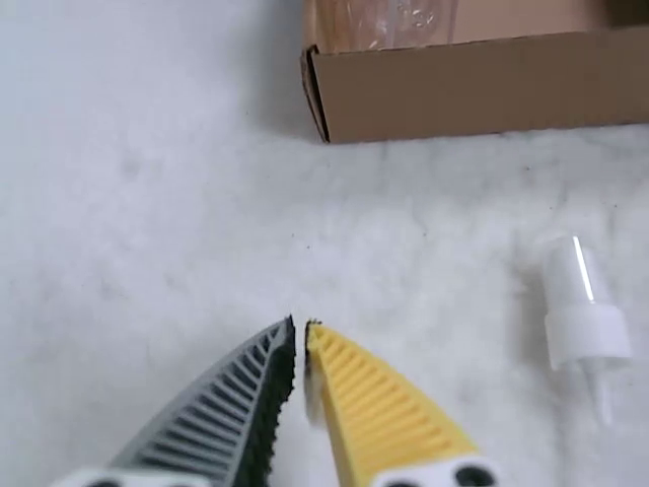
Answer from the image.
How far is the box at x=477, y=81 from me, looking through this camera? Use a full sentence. From where the picture was taken, the box at x=477, y=81 is about 16.1 centimetres away.
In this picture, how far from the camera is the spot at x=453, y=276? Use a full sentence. Along the camera's viewing axis, the spot at x=453, y=276 is 16.8 centimetres out.
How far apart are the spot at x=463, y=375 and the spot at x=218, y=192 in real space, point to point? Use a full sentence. distance from the spot at x=463, y=375 to the spot at x=218, y=192 is roughly 12.1 centimetres
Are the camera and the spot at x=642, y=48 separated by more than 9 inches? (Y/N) N
